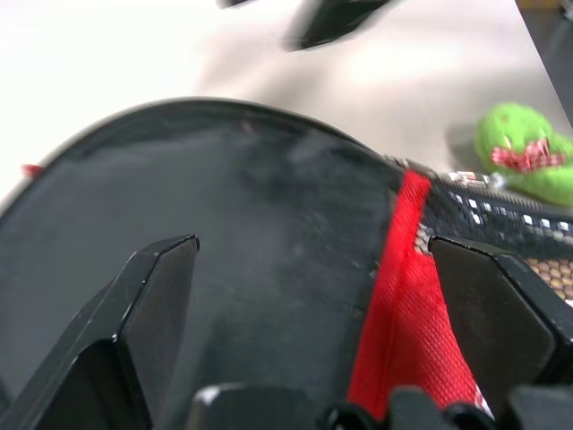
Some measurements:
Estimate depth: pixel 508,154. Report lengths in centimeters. 18.0 cm
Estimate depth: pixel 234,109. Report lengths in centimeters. 19.4 cm
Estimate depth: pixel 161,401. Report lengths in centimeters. 7.1 cm
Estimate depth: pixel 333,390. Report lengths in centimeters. 11.6 cm
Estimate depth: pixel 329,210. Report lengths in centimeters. 16.1 cm
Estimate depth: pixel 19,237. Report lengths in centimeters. 15.7 cm
